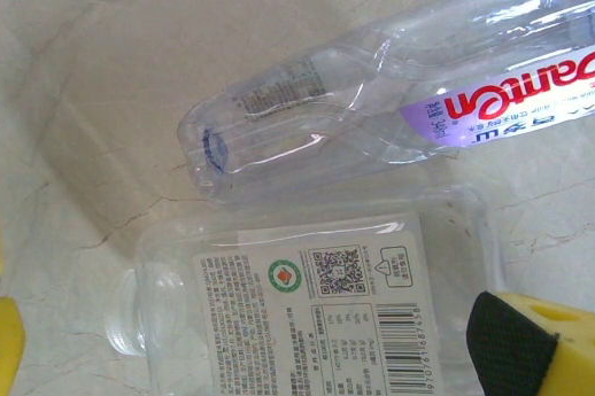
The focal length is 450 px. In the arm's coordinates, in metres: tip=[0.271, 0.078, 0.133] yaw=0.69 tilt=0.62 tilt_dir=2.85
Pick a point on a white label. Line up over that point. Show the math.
White label: at (321, 321)
Going straight down, the gripper lands at: (320, 255)
Offset right in the image ≈ -0.001 m
Offset up in the image ≈ -0.024 m
Image right, in the arm's axes = (cos(yaw), sin(yaw)) = (cos(0.69), sin(0.69)) = (0.771, 0.637)
Image up, in the arm's axes = (-sin(yaw), cos(yaw)) = (-0.637, 0.771)
Move = offset right * image right + offset up * image up = -0.001 * (0.771, 0.637) + (-0.024) * (-0.637, 0.771) = (0.015, -0.019) m
Target = tip + move = (0.271, 0.078) + (0.015, -0.019) = (0.286, 0.059) m
Distance to move = sqrt(0.015^2 + (-0.019)^2) = 0.024 m
Lined up to begin with (within 0.02 m)? 0.024 >= 0.02, so no
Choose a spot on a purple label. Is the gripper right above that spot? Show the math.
Purple label: at (556, 90)
Going straight down, the gripper lands at: (320, 255)
Offset right in the image ≈ 0.073 m
Offset up in the image ≈ 0.054 m
Image right, in the arm's axes = (cos(yaw), sin(yaw)) = (cos(0.69), sin(0.69)) = (0.771, 0.637)
Image up, in the arm's axes = (-sin(yaw), cos(yaw)) = (-0.637, 0.771)
Move = offset right * image right + offset up * image up = 0.073 * (0.771, 0.637) + 0.054 * (-0.637, 0.771) = (0.022, 0.088) m
Target = tip + move = (0.271, 0.078) + (0.022, 0.088) = (0.293, 0.166) m
Distance to move = sqrt(0.022^2 + 0.088^2) = 0.091 m
Lined up (within 0.02 m)? 0.091 >= 0.02, so no
